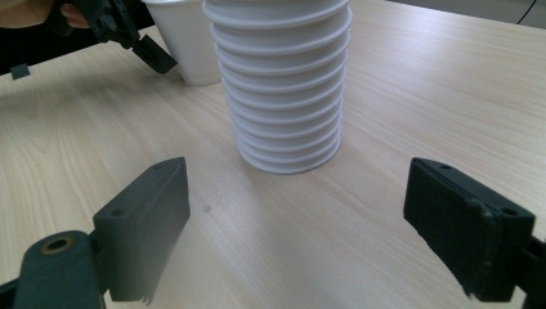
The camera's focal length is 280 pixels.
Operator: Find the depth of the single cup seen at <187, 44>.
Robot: ~11.2 inches
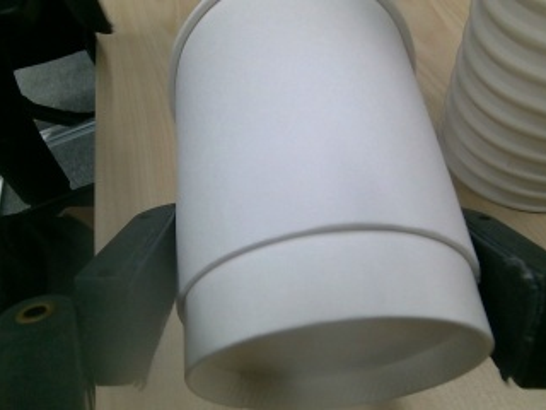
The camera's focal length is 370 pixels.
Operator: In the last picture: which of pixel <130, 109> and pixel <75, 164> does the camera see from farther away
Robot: Pixel <75, 164>
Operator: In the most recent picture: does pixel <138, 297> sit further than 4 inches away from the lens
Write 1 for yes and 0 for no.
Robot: 0
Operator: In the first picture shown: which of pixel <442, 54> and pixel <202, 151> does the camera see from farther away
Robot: Pixel <442, 54>
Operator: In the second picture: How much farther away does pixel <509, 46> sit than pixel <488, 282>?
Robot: ~2.3 inches
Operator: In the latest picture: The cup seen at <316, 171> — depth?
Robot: ~2.3 inches
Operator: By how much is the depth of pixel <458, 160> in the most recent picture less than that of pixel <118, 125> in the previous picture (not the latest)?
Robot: 3.8 inches
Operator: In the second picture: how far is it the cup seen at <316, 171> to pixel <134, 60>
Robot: ~11.9 inches
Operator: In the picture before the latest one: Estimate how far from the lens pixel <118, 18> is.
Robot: ~10.3 inches
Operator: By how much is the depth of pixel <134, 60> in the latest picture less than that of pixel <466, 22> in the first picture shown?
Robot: 2.7 inches
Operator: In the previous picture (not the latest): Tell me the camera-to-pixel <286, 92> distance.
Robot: ~6.4 inches
